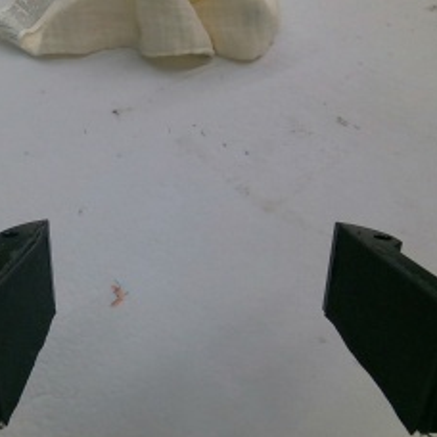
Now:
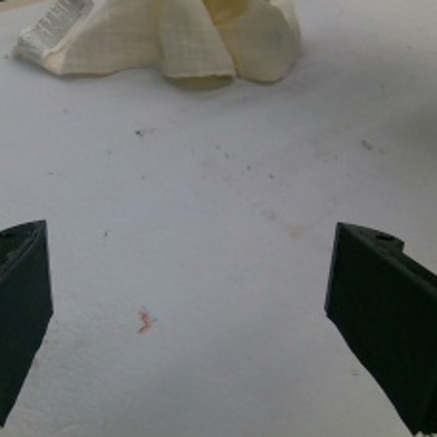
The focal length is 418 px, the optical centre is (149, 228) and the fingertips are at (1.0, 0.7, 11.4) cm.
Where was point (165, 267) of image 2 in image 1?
[139, 242]
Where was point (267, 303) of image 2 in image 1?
[240, 277]
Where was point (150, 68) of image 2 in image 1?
[128, 47]
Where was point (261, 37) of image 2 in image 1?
[239, 14]
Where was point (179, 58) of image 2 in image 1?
[156, 37]
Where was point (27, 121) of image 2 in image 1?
[4, 102]
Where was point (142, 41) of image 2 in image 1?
[120, 20]
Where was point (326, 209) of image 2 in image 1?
[300, 184]
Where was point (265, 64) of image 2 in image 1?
[243, 42]
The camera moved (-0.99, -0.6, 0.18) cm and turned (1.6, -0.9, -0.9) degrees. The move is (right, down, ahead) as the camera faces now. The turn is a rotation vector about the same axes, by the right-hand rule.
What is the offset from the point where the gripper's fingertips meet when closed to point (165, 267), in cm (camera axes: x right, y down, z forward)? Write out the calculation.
Match in image 1: (139, 242)
Lens distortion: small
With the camera's turn undone = (139, 242) rotated by (-1.6, 0.9, 0.9) degrees = (145, 254)
Parallax in x = 145 − 165 = -20 px
Pixels from centre = 145 − 149 = -4 px
Depth = (focal length × move right − pixels from centre × move ahead) ÷ parallax = (418 × (-0.99) − (-4) × 0.18) ÷ (-20) = (-413.82 − (-0.72)) ÷ (-20) = -413.1 ÷ (-20) = 20.7 cm
Right of the camera = (x − centre x) × depth ÷ focal length = (165 − 149) × 20.7 ÷ 418 = 0.8 cm
Down from the camera = (y − centre y) × depth ÷ focal length = (267 − 228) × 20.7 ÷ 418 = 1.9 cm
From the fingertips = (right, down, depth) − fingertips = (0.8, 1.9, 20.7) − (1.0, 0.7, 11.4) = (-0.2, 1.2, 9.3) cm
Is that point where the fingertips would close? no
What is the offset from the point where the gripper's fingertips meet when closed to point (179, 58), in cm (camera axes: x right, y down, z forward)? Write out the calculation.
Match in image 1: (156, 37)
Lens distortion: small
With the camera's turn undone = (156, 37) rotated by (-1.6, 0.9, 0.9) degrees = (165, 51)
Parallax in x = 165 − 179 = -14 px
Pixels from centre = 165 − 149 = 16 px
Depth = (focal length × move right − pixels from centre × move ahead) ÷ parallax = (418 × (-0.99) − 16 × 0.18) ÷ (-14) = (-413.82 − 2.88) ÷ (-14) = -416.7 ÷ (-14) = 29.8 cm
Right of the camera = (x − centre x) × depth ÷ focal length = (179 − 149) × 29.8 ÷ 418 = 2.1 cm
Down from the camera = (y − centre y) × depth ÷ focal length = (58 − 228) × 29.8 ÷ 418 = -12.1 cm
From the fingertips = (right, down, depth) − fingertips = (2.1, -12.1, 29.8) − (1.0, 0.7, 11.4) = (1.1, -12.8, 18.4) cm
Is that point where the fingertips would close? no
